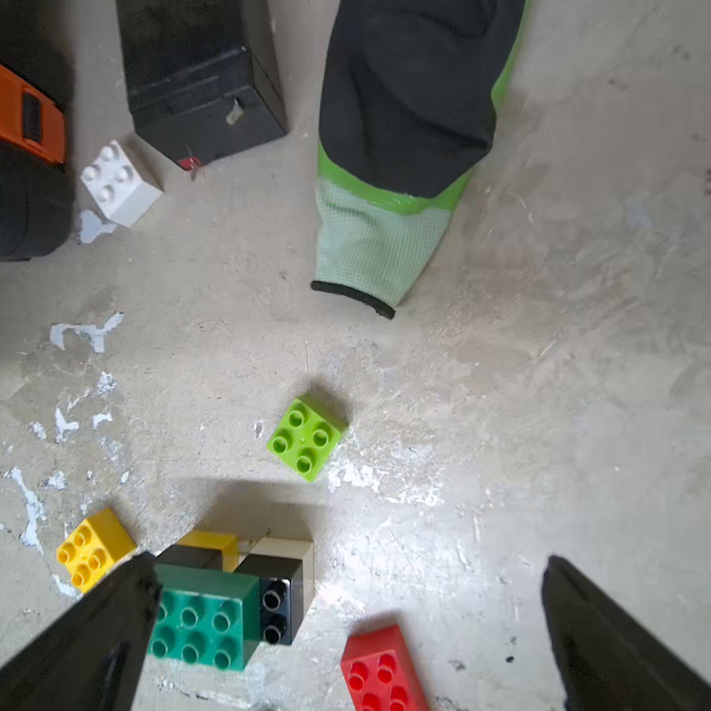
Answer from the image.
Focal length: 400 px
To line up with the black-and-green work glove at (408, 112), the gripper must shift right.
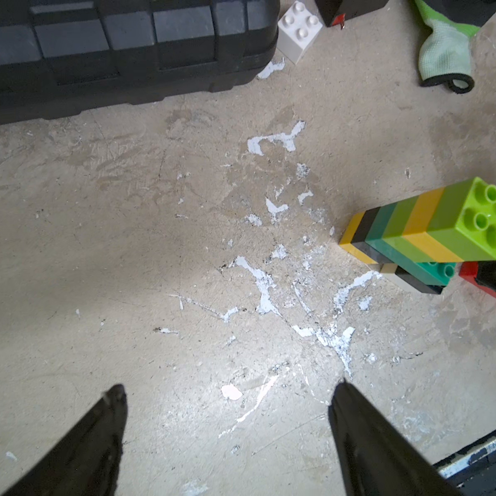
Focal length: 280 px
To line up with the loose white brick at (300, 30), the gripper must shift right.
